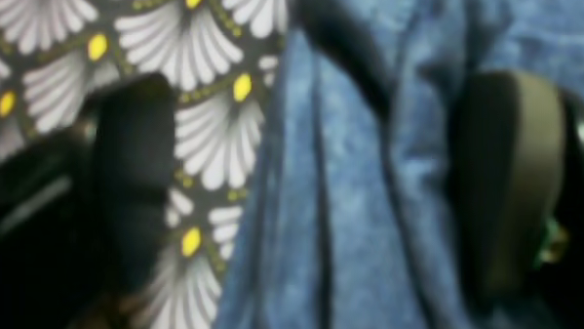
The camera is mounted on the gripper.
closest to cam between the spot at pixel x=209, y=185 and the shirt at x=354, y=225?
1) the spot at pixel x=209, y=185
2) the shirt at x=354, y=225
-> 2) the shirt at x=354, y=225
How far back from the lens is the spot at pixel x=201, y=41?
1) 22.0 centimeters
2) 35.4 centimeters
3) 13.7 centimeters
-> 3) 13.7 centimeters
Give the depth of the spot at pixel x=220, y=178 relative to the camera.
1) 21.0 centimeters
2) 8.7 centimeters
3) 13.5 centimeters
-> 3) 13.5 centimeters
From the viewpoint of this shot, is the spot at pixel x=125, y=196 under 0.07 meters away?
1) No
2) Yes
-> 1) No
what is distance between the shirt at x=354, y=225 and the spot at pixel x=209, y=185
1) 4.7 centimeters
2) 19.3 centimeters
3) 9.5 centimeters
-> 1) 4.7 centimeters
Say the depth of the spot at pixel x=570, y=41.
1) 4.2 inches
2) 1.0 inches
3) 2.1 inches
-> 1) 4.2 inches
